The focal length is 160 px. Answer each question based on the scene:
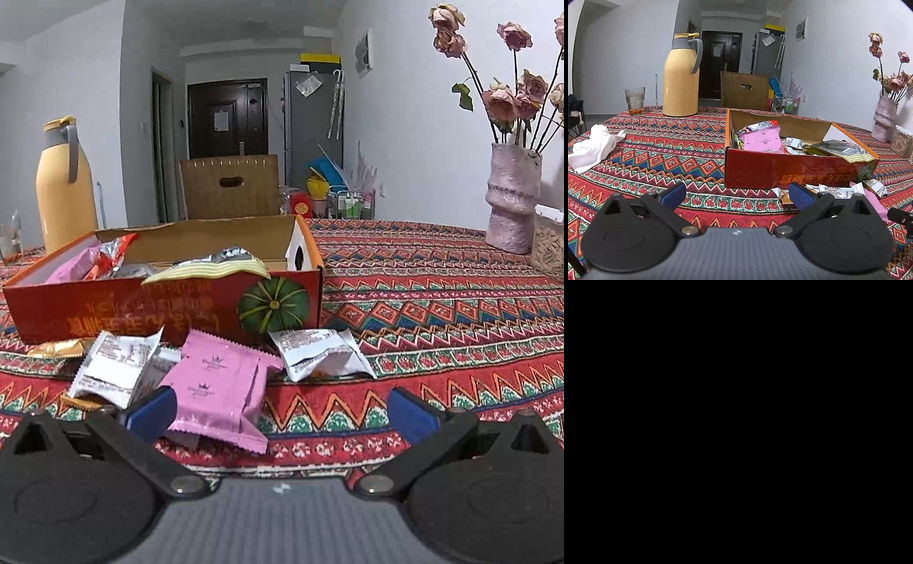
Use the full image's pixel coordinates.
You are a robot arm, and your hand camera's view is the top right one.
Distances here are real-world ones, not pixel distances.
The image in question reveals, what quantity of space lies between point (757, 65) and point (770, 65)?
9.43 inches

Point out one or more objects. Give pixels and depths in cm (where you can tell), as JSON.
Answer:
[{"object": "patterned tablecloth", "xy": [665, 146], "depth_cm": 33.8}, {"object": "crumpled white cloth", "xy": [594, 146]}, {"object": "pink pouch", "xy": [762, 140], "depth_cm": 26.5}, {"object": "yellow thermos jug", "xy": [681, 77], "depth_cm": 48.8}, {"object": "glass tumbler", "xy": [634, 100]}]

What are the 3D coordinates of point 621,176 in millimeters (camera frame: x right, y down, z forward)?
(-203, 56, 225)

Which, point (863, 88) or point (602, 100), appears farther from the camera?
point (602, 100)

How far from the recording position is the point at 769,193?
0.242 metres

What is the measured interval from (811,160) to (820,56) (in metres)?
1.757

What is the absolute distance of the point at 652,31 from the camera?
1.945 m

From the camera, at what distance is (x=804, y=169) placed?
0.232 meters

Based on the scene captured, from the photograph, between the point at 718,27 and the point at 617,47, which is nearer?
the point at 617,47

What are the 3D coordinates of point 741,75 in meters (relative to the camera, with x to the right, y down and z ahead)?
(0.030, -0.523, 1.151)

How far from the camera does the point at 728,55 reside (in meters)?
4.180

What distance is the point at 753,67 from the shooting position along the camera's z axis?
2812mm

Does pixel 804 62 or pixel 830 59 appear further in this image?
pixel 804 62

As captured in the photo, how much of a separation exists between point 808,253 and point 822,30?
2.029m

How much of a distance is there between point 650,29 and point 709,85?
2682 mm

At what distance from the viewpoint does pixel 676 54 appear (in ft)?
1.520

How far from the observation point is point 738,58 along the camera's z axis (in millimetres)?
4227

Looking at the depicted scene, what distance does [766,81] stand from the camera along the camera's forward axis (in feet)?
3.952
